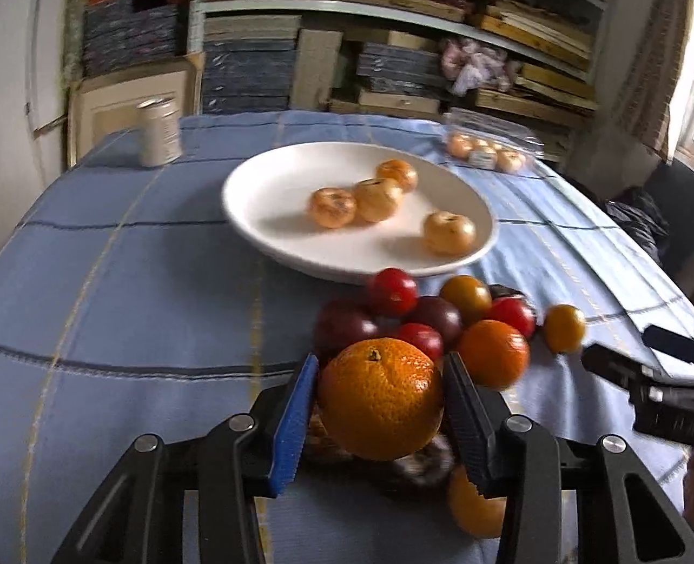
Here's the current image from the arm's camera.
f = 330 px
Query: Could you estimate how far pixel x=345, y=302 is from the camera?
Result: The estimated depth of pixel x=345, y=302 from the camera is 7.6 in.
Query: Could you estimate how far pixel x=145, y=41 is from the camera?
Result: The estimated depth of pixel x=145, y=41 from the camera is 37.2 in.
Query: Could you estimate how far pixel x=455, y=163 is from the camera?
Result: The estimated depth of pixel x=455, y=163 from the camera is 19.3 in.
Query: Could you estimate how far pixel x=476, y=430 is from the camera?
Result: The estimated depth of pixel x=476, y=430 from the camera is 2.7 in.
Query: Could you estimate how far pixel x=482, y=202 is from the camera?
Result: The estimated depth of pixel x=482, y=202 from the camera is 12.3 in.
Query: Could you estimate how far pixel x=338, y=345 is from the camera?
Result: The estimated depth of pixel x=338, y=345 from the camera is 7.1 in.
